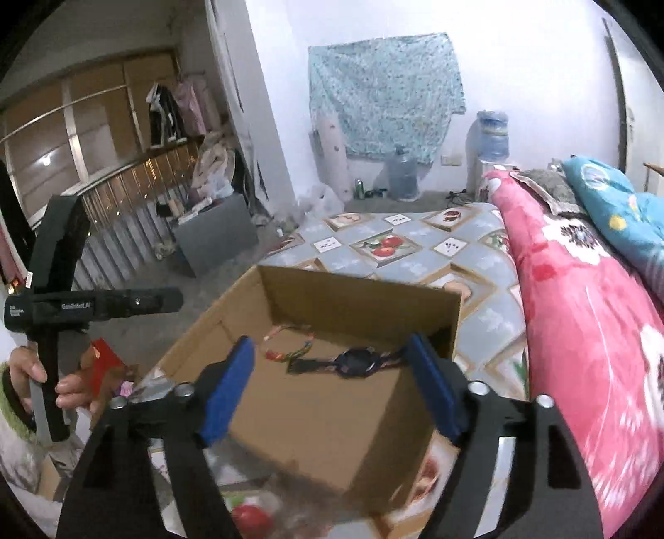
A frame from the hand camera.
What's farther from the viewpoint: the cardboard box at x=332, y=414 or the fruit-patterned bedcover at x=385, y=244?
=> fruit-patterned bedcover
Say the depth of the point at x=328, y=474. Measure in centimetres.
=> 21.5
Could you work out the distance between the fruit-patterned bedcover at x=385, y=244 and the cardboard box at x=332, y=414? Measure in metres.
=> 0.403
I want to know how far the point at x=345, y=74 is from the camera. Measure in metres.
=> 1.676
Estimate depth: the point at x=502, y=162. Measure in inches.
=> 58.2
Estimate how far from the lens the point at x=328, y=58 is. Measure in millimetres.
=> 1616
